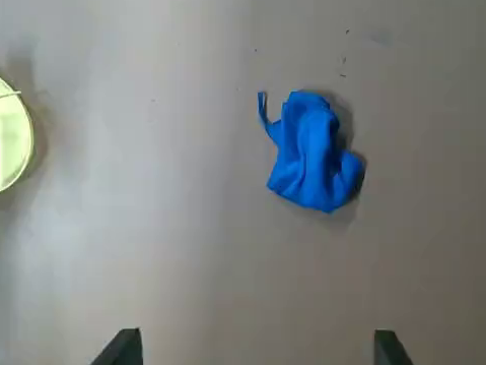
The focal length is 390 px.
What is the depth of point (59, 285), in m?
0.591
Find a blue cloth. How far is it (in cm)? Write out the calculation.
Location: (311, 159)
Endpoints: (305, 90), (319, 209)
Span in pixels = sqrt((319 - 305)**2 + (209 - 90)**2) = 120 px
Physical span ~ 15.6 cm
Depth = focal length * physical span / span in pixels = 390 * 15.6 / 120 = 50.7 cm
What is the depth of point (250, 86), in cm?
53.1
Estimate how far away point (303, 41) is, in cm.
51.8
